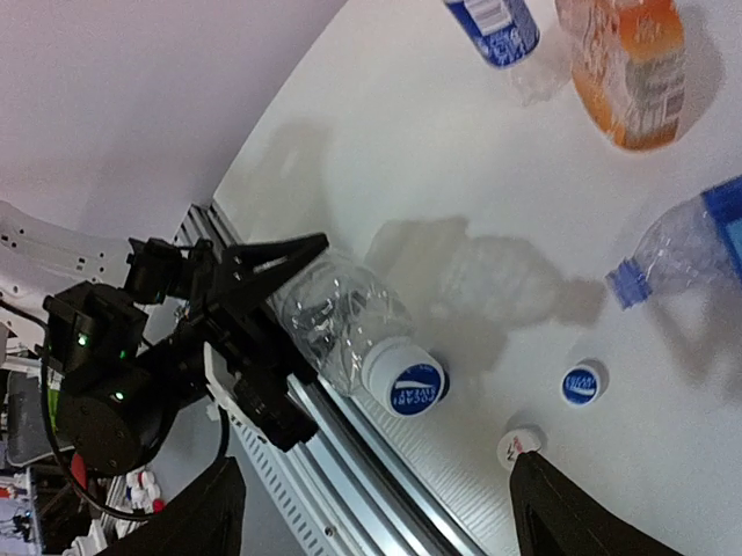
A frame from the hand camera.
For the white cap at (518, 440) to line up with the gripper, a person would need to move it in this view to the left.
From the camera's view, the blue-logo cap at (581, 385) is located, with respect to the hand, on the right.
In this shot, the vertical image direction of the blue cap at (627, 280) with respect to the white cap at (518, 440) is up.
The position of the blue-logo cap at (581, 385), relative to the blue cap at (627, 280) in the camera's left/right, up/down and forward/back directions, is 0.027 meters to the left, 0.070 meters down and 0.011 meters forward.
